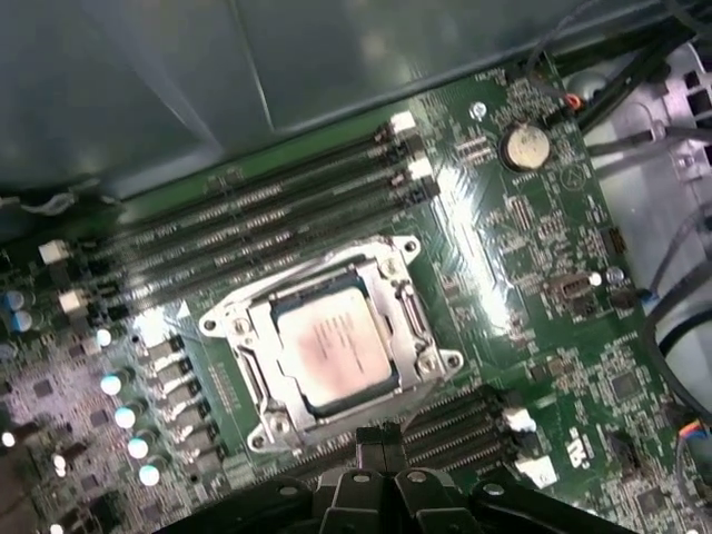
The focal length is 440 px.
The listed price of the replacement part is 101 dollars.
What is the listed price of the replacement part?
The listed price of the replacement part is 101 dollars.
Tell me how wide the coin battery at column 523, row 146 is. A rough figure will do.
Around 23 mm.
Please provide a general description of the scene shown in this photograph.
The photograph shows a green circuit board mounted inside a metal enclosure, with a processor seated in a metal-framed socket near the centre. Long memory slots lie on both sides of the socket, and a round coin battery and several cables are visible toward the right. A black gripper extends into view from the bottom edge.
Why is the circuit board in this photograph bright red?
The circuit board is not red; it is green.
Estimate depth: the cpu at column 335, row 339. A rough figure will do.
Around 188 mm.
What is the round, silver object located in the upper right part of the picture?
It is a coin battery.
